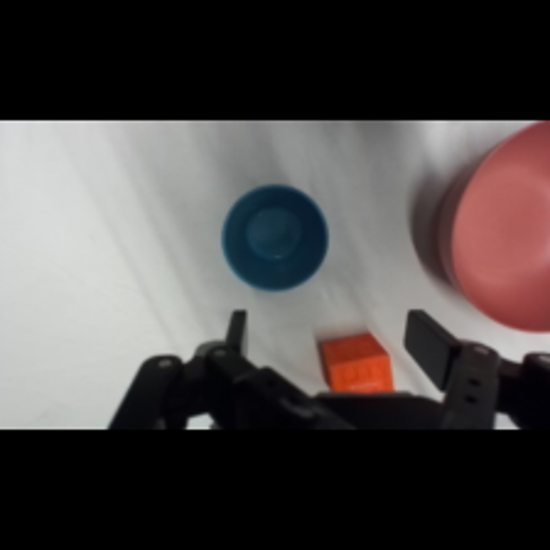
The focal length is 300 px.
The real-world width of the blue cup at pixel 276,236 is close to 9.3 cm.
